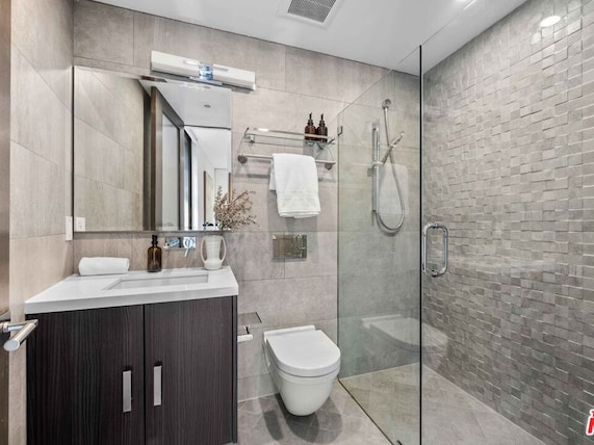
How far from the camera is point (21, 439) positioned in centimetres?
104

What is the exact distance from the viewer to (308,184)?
73.8 inches

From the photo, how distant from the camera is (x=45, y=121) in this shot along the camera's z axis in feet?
4.07

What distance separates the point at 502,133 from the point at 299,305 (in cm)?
160

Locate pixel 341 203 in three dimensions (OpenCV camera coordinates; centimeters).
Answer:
(34, -14, 208)

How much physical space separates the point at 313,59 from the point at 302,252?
141cm

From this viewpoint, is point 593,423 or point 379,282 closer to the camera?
point 593,423

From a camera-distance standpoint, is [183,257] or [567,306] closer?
[567,306]

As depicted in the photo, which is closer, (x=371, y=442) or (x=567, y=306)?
(x=567, y=306)

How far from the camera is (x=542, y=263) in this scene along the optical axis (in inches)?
49.1

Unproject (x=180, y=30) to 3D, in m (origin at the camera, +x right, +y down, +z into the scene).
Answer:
(-0.72, -1.20, 1.76)

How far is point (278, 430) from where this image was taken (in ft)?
5.17

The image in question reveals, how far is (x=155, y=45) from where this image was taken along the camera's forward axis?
1713 mm

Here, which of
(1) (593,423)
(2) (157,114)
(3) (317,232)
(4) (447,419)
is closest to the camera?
(1) (593,423)

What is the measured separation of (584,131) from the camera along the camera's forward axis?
43.1 inches

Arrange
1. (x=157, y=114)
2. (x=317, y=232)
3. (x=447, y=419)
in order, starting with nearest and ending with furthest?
(x=447, y=419), (x=157, y=114), (x=317, y=232)

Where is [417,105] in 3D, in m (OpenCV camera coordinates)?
(0.63, -0.61, 1.43)

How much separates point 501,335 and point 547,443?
447 mm

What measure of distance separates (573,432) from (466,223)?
978 millimetres

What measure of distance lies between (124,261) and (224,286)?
666mm

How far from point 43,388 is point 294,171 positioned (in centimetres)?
157

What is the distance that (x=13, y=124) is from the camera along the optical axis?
97 centimetres

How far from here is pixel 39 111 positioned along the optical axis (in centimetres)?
118
